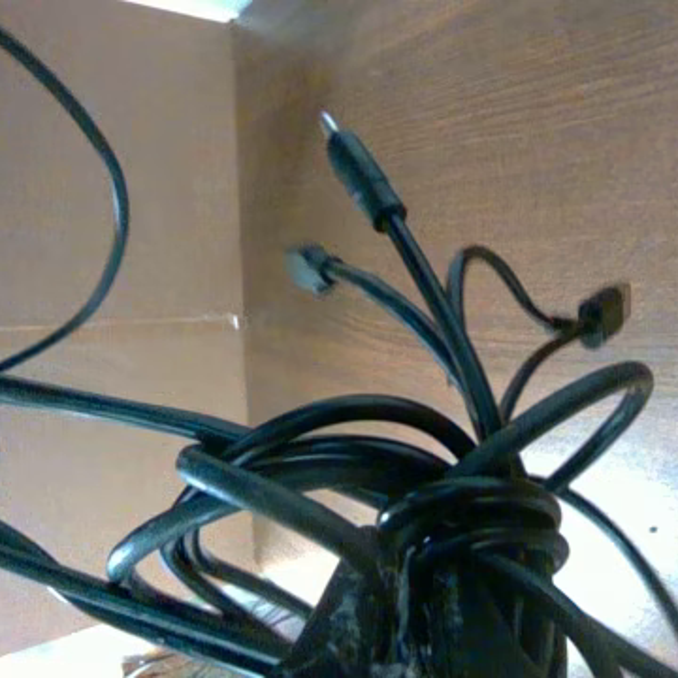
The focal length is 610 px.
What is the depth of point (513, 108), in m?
0.412
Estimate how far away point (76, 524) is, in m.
0.787
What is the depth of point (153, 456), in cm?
83.6
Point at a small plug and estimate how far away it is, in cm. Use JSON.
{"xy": [607, 307], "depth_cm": 36.6}
